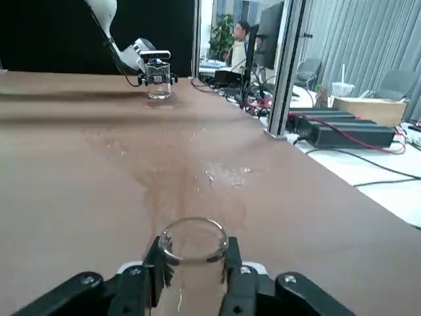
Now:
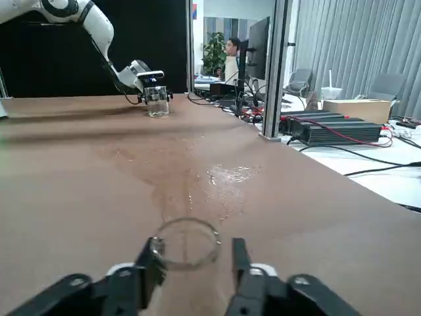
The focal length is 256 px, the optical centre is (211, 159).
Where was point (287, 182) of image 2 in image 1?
[292, 190]
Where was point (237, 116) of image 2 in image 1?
[241, 107]
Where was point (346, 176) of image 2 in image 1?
[355, 187]
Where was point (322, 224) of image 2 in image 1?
[329, 245]
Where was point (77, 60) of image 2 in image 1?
[77, 35]
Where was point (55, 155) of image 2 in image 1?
[44, 141]
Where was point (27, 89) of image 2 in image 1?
[24, 62]
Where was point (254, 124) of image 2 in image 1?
[259, 117]
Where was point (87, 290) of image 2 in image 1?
on the gripper
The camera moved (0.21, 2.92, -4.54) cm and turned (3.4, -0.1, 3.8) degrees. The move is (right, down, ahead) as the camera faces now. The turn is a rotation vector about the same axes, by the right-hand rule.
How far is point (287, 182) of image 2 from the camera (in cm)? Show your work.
Match in image 1: (292, 190)
Lens distortion: small
With the camera's turn undone = (292, 190) rotated by (-3.4, 0.1, -3.8) degrees = (296, 200)
Shift in y = 200 − 182 = 18 px
Pixels from centre = 200 − 159 = 41 px
Depth = (focal length × move down − pixels from centre × move ahead) ÷ shift = (256 × 2.92 − 41 × (-4.54)) ÷ 18 = (747.52 − (-186.14)) ÷ 18 = 933.66 ÷ 18 = 51.9 cm
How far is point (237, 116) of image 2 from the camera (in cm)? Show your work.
Match in image 1: (241, 107)
Lens distortion: small
With the camera's turn undone = (241, 107) rotated by (-3.4, 0.1, -3.8) degrees = (238, 121)
Shift in y = 121 − 116 = 5 px, too small to triangulate
Estimated depth ≈ 113.7 cm
